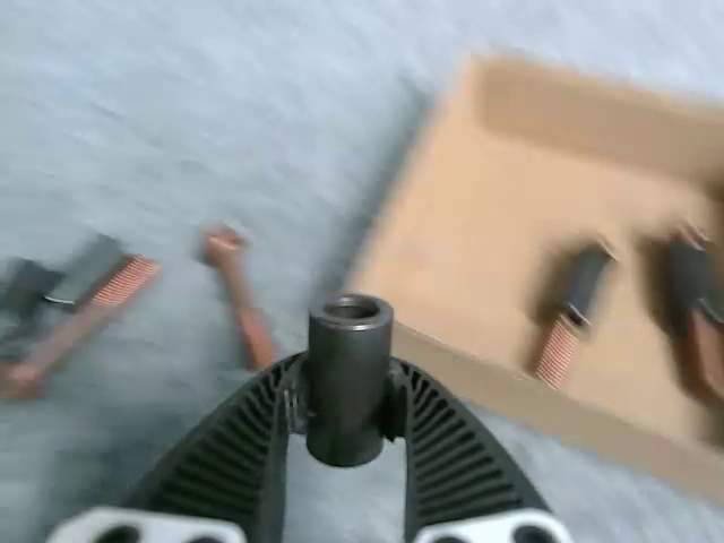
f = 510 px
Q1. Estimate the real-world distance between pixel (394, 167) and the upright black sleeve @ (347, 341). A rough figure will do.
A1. 16 cm.

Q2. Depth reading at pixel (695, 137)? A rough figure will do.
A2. 23 cm.

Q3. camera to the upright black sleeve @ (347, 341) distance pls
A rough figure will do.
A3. 11 cm.

